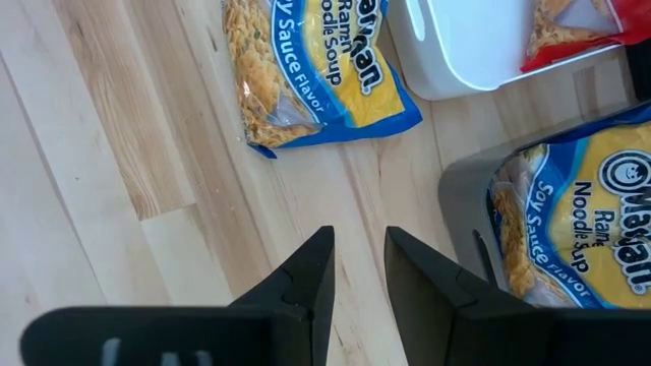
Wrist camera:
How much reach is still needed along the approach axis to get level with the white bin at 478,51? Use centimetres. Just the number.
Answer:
17.5
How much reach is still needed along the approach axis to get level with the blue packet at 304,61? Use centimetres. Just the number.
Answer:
11.0
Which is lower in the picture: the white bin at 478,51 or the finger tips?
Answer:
the finger tips
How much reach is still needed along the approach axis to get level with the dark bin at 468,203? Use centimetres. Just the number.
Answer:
9.2
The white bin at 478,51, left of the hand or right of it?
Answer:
right
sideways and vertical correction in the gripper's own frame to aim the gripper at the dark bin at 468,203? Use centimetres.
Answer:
7.6 to the right; 2.7 down
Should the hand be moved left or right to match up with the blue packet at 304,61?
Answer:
left
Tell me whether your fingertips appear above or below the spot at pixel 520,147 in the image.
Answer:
below
